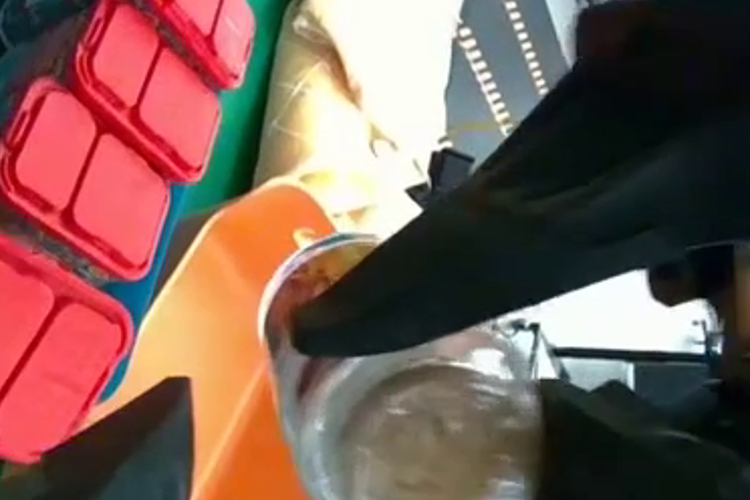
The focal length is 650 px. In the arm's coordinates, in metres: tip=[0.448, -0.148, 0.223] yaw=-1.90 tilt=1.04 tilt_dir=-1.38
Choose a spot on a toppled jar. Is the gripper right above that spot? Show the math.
Toppled jar: pixel (408, 422)
Spot straight below the gripper: (371, 404)
Error right in the image ≈ -0.009 m, after correcting for the viewing angle (in raw pixels, the point is right of the landing spot)
Error up in the image ≈ -0.002 m
Image right, in the arm's axes = (cos(yaw), sin(yaw)) = (cos(-1.90), sin(-1.90)) = (-0.323, -0.946)
Image up, in the arm's axes = (-sin(yaw), cos(yaw)) = (0.946, -0.323)
Move = error right × image right + error up × image up = -0.009 × (-0.323, -0.946) + (-0.002) × (0.946, -0.323) = (0.001, 0.009) m
New position = tip + move = (0.448, -0.148) + (0.001, 0.009) = (0.449, -0.139) m
Distance to move = √(0.001² + 0.009²) = 0.009 m
Lined up (within 0.02 m)? 0.009 < 0.02, so yes
